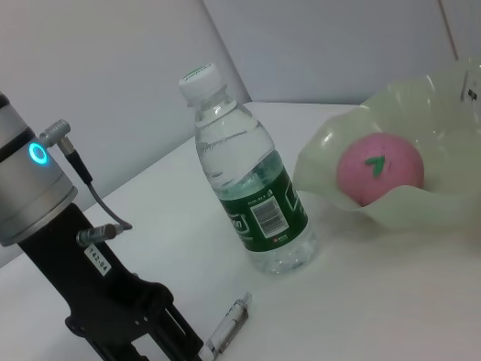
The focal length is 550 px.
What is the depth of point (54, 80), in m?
0.794
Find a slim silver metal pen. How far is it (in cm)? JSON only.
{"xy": [212, 355], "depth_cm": 41.1}
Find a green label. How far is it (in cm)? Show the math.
Pixel: (268, 219)
Opposite edges: (235, 230), (299, 199)
Apparent size = √((299 - 235)² + (230 - 199)²) = 71 px
Physical size ≈ 5.6 cm
Distance from the camera = focal length × physical size / apparent size = 550 × 5.6 / 71 = 43.4 cm
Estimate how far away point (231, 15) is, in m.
0.807
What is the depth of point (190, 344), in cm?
37.4
